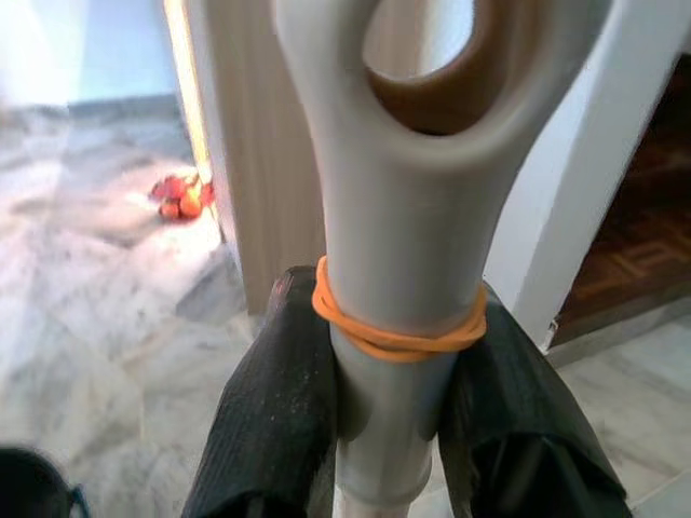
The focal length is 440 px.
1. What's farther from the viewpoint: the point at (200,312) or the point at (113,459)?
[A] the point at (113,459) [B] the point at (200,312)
[B]
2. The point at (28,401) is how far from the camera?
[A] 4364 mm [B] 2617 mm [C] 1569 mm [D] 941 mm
[D]
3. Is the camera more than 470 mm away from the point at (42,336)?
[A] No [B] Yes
[B]
